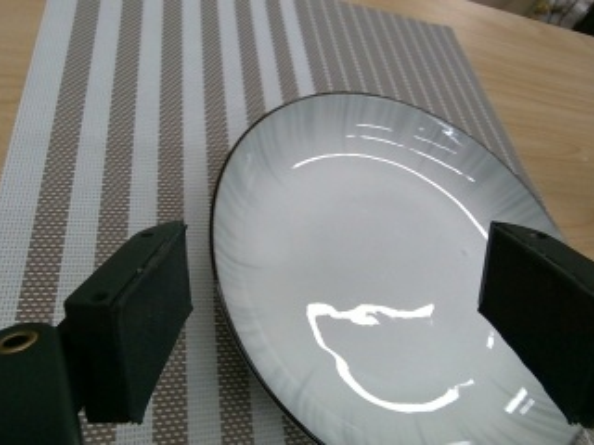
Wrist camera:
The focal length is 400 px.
### At which pixel can you see the plate, and how far away, in inches?
column 362, row 241, 7.9 inches

